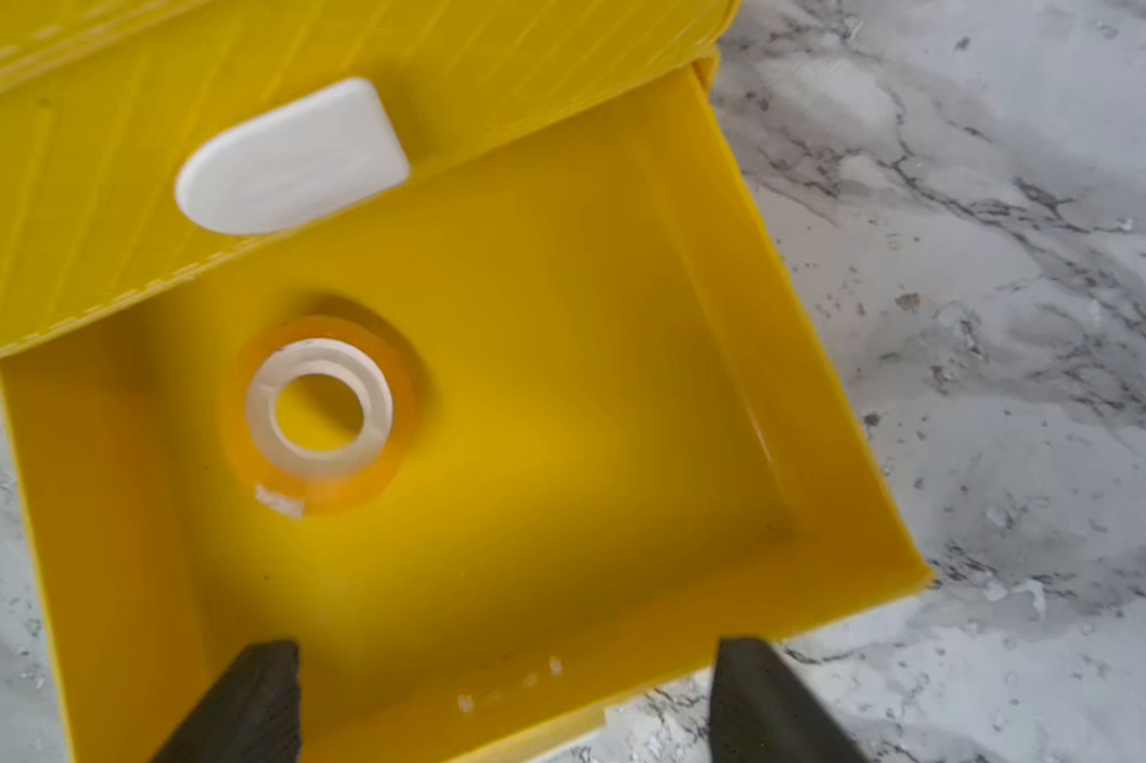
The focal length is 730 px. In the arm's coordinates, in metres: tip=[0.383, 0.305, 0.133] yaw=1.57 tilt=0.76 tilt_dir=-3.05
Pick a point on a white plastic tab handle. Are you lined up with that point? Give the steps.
White plastic tab handle: at (317, 154)
Going straight down, the gripper lands at: (523, 593)
Offset right in the picture ≈ -0.029 m
Offset up in the picture ≈ 0.073 m
Picture right, in the arm's axes = (cos(yaw), sin(yaw)) = (cos(1.57), sin(1.57)) = (0.001, 1.000)
Picture up, in the arm's axes = (-sin(yaw), cos(yaw)) = (-1.000, 0.001)
Move = offset right × picture right + offset up × picture up = -0.029 × (0.001, 1.000) + 0.073 × (-1.000, 0.001) = (-0.073, -0.029) m
New position = tip + move = (0.383, 0.305) + (-0.073, -0.029) = (0.310, 0.276) m
Length of the move = √((-0.073)² + (-0.029)²) = 0.079 m
Lined up (within 0.02 m)? 0.079 ≥ 0.02, so no
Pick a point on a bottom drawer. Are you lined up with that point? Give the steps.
Bottom drawer: at (634, 498)
Going straight down, the gripper lands at: (523, 593)
Offset right in the picture ≈ 0.033 m
Offset up in the picture ≈ 0.025 m
Picture right, in the arm's axes = (cos(yaw), sin(yaw)) = (cos(1.57), sin(1.57)) = (0.001, 1.000)
Picture up, in the arm's axes = (-sin(yaw), cos(yaw)) = (-1.000, 0.001)
Move = offset right × picture right + offset up × picture up = 0.033 × (0.001, 1.000) + 0.025 × (-1.000, 0.001) = (-0.025, 0.033) m
New position = tip + move = (0.383, 0.305) + (-0.025, 0.033) = (0.358, 0.338) m
Length of the move = √((-0.025)² + 0.033²) = 0.041 m
Lined up (within 0.02 m)? 0.041 ≥ 0.02, so no
